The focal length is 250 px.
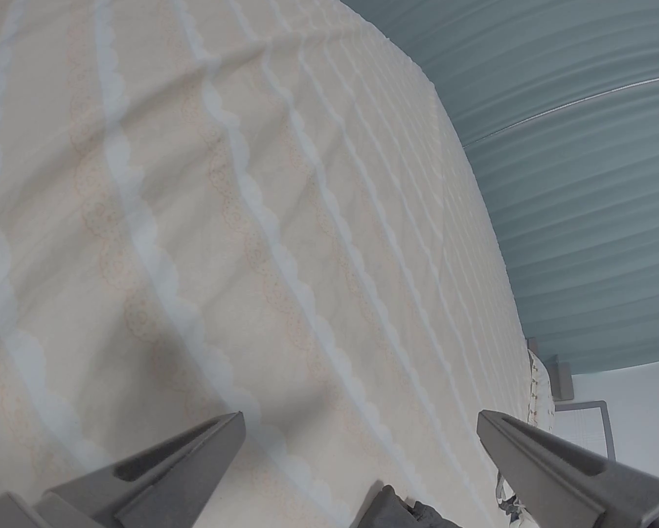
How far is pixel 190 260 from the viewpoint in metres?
0.132

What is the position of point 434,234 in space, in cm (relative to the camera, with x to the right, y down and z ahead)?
(17.1, -5.1, 39.6)

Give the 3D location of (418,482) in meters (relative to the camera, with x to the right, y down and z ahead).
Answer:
(0.090, 0.233, 0.202)

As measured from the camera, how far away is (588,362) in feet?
3.678

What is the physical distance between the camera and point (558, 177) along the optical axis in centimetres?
100.9

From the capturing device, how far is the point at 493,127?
3.748ft

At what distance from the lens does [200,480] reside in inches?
2.30

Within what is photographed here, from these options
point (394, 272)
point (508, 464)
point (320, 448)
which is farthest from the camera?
point (394, 272)

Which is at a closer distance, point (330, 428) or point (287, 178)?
point (330, 428)

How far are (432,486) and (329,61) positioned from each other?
1.873 ft

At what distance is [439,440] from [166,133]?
0.397m

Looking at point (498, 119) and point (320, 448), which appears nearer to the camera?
point (320, 448)

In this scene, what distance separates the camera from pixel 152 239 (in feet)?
0.391

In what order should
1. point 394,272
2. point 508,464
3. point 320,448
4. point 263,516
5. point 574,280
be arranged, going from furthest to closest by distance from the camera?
point 574,280, point 394,272, point 320,448, point 263,516, point 508,464

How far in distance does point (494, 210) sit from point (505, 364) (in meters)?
1.013

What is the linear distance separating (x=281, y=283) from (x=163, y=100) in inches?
5.71

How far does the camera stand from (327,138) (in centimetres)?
25.2

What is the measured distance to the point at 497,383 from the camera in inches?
19.98

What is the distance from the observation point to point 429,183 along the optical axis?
1.497ft

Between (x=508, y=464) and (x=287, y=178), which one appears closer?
(x=508, y=464)

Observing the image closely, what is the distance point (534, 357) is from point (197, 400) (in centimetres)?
163.6

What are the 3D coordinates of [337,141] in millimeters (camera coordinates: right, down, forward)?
(7, -133, 265)

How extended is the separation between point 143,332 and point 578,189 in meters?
1.696
